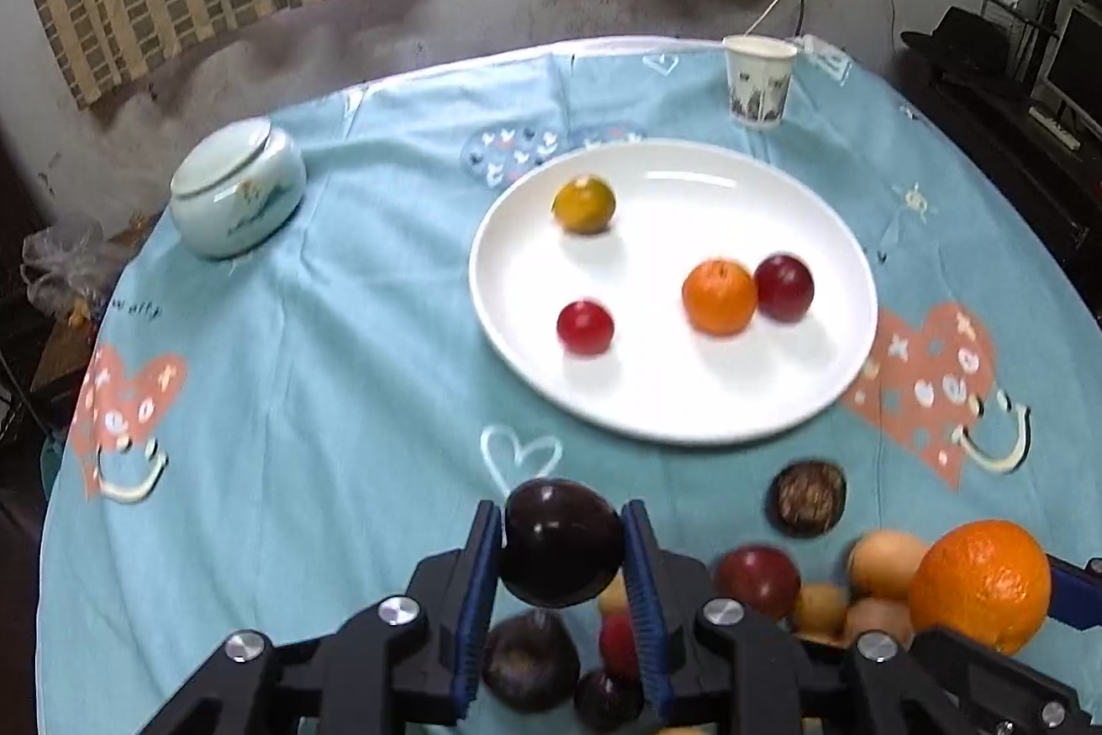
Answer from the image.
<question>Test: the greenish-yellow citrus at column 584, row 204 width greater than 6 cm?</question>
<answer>no</answer>
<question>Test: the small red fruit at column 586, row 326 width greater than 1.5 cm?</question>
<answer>yes</answer>
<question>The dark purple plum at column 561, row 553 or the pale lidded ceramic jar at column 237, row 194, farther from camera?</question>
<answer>the pale lidded ceramic jar</answer>
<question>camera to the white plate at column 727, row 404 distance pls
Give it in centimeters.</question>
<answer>27.0 cm</answer>
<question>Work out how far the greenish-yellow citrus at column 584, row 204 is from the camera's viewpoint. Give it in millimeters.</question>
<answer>327 mm</answer>
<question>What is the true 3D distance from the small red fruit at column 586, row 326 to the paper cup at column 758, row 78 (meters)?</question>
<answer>0.316 m</answer>
